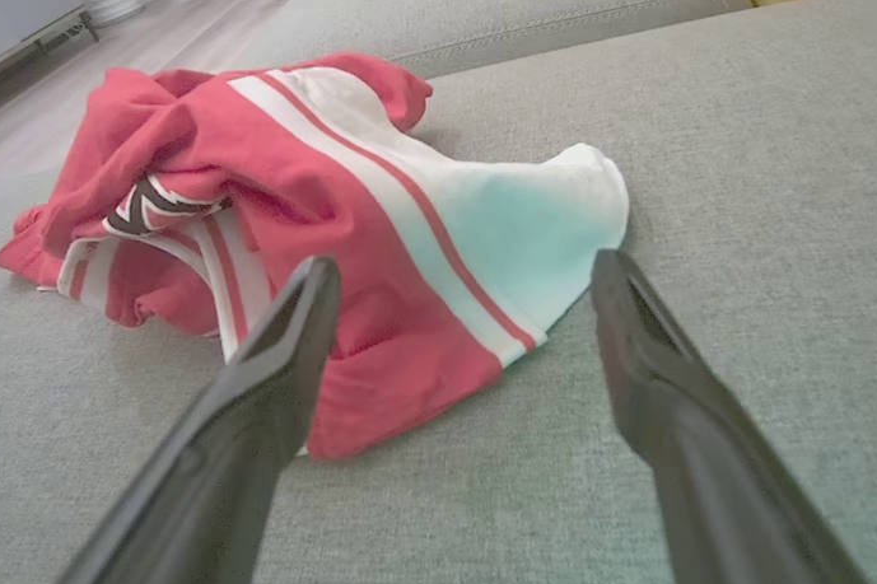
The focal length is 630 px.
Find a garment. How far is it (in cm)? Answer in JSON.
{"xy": [304, 210], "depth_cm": 17.4}
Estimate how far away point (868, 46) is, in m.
0.29
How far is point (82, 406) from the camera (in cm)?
23.1
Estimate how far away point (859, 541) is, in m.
0.13
